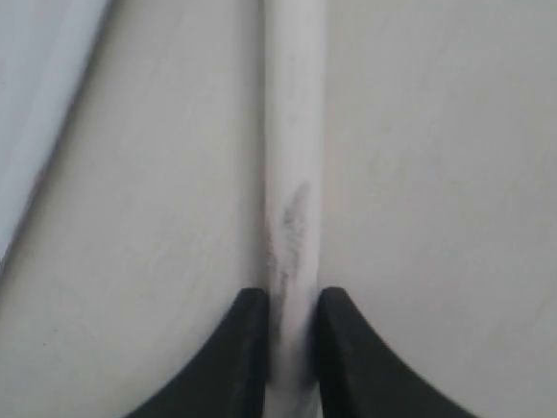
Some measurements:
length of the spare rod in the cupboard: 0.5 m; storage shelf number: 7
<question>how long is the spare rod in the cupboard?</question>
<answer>the spare rod in the cupboard is 0.5 m long.</answer>
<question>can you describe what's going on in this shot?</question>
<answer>a pale, rod-like object with a dark smudge on it runs up the middle of the view, over a light surface. two black gripper fingers come in from the bottom, one on each side of it. part of another pale, bluish-grey thing shows along the left edge, and the picture is a bit blurry.</answer>
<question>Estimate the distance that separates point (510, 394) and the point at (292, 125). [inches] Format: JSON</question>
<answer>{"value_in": 3.6}</answer>
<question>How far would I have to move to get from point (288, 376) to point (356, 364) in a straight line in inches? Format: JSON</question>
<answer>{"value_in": 1.5}</answer>
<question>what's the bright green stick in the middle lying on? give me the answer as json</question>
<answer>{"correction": "the stick in the middle is whitish, not bright green", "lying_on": "a pale, plain-looking surface"}</answer>
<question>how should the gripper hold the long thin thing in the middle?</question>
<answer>pinch it gently from both sides</answer>
